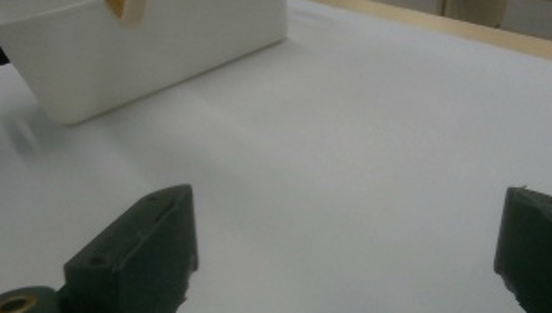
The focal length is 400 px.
Any bin in view? Yep
